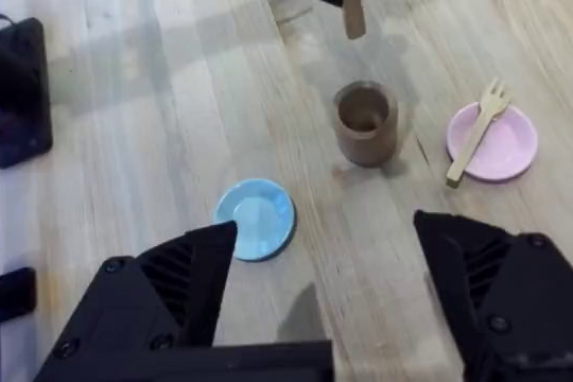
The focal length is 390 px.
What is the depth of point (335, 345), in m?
0.327
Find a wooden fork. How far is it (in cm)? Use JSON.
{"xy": [476, 136], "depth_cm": 35.3}
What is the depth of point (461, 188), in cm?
35.5
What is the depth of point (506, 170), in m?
0.345
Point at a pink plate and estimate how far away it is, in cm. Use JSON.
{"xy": [499, 143], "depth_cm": 35.8}
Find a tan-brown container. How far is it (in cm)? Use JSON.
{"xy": [363, 123], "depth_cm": 38.2}
